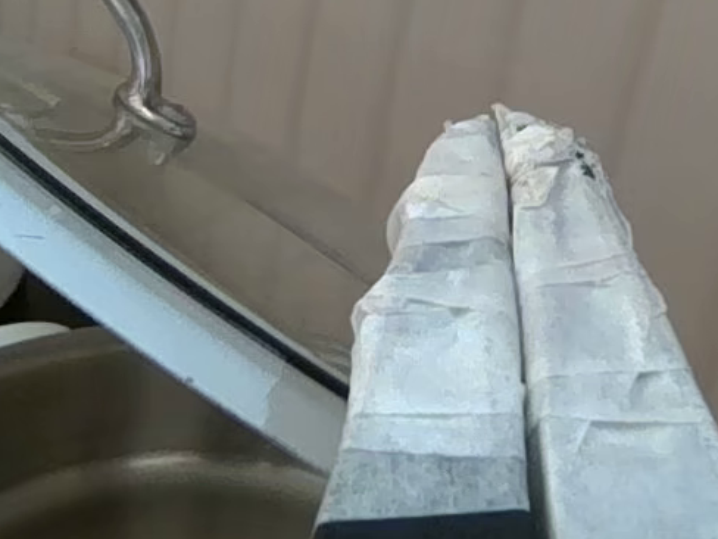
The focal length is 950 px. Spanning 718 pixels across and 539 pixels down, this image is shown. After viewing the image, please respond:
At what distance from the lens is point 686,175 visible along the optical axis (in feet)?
1.340

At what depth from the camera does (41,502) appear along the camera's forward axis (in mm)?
459

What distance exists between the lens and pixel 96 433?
46.7cm

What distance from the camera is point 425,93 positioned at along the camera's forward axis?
0.515m

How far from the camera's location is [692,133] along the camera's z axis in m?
0.402

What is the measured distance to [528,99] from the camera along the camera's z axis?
462 millimetres

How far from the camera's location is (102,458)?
0.473 m

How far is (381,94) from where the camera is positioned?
540 mm

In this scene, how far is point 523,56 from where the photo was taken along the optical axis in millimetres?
460
